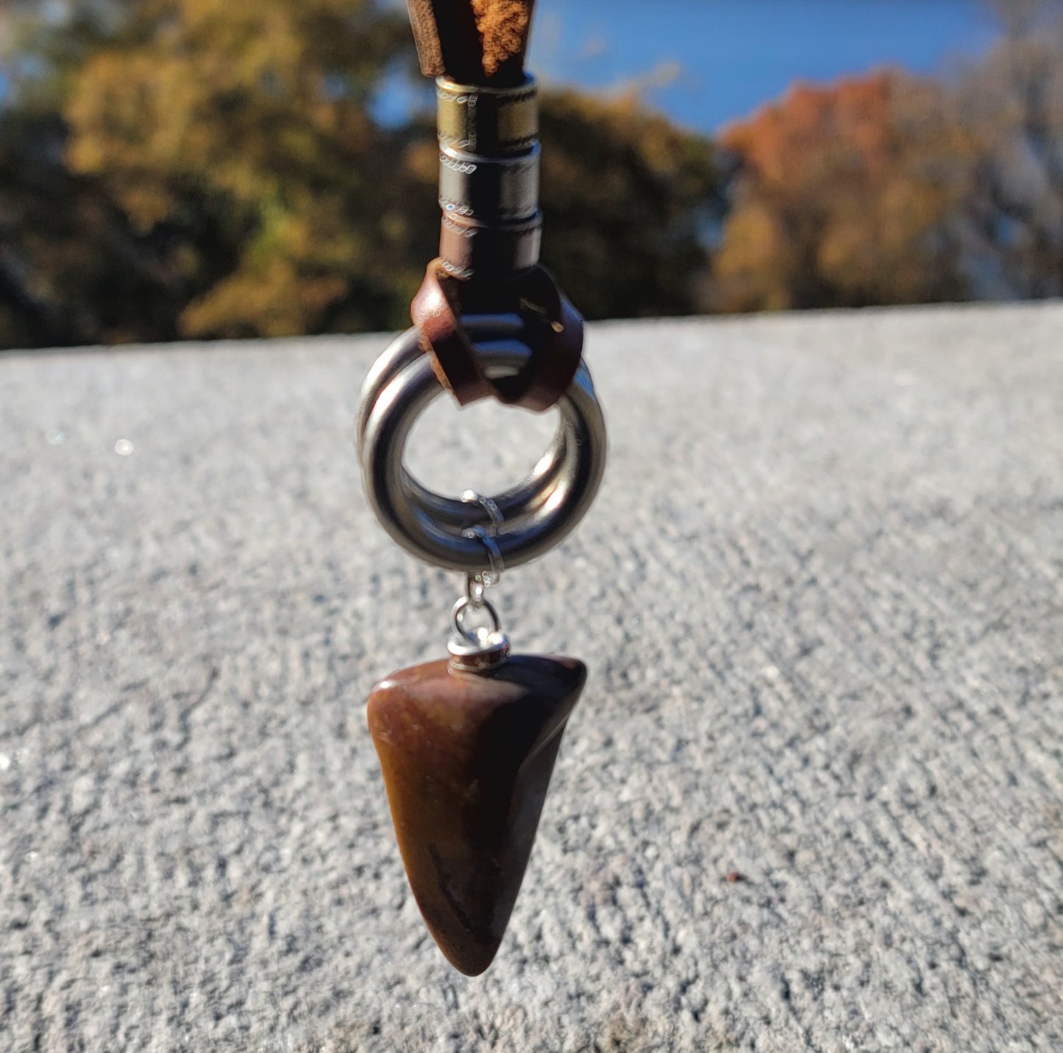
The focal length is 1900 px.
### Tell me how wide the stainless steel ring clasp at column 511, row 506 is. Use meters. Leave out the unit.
0.025

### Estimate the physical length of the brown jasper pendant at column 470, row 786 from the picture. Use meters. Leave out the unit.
0.031

